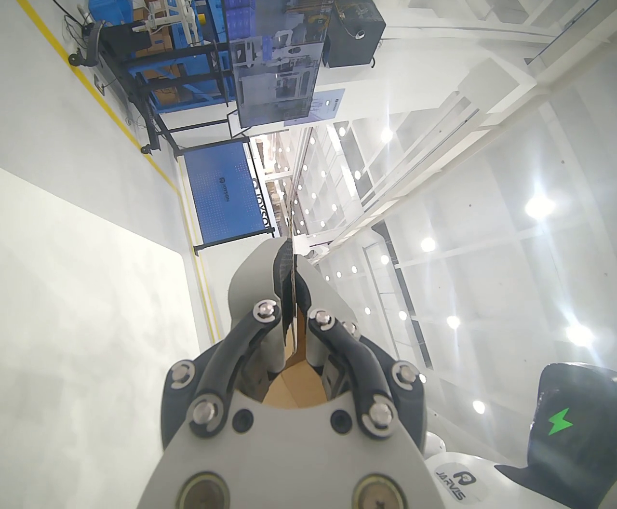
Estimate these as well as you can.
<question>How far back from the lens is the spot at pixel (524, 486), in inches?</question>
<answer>12.6in</answer>
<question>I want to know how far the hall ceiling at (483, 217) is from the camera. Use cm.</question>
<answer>387.7cm</answer>
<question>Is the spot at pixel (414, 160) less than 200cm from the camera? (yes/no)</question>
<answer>no</answer>
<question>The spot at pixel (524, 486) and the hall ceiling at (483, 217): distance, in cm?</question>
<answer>471.4cm</answer>
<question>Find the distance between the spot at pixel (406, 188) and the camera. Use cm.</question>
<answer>466.8cm</answer>
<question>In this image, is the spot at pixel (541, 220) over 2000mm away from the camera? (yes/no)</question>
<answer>yes</answer>
